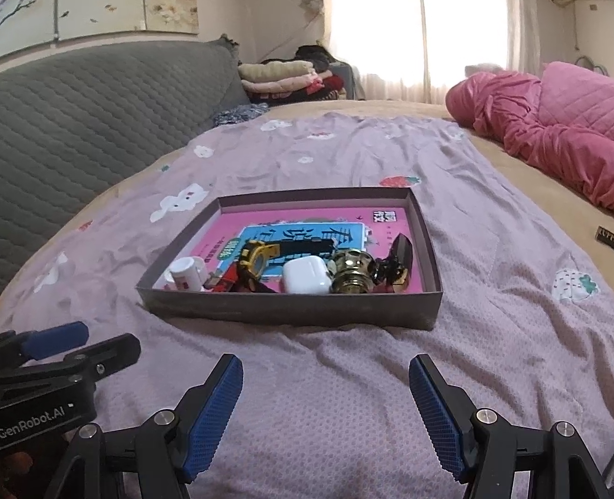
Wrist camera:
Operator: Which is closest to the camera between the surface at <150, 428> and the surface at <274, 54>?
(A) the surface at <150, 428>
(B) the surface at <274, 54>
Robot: (A) the surface at <150, 428>
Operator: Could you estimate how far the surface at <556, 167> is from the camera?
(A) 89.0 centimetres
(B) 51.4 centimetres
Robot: (B) 51.4 centimetres
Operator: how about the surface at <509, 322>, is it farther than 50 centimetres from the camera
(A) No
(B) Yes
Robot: (A) No
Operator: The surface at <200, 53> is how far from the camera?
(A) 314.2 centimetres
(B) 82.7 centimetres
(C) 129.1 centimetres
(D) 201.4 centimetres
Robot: (C) 129.1 centimetres
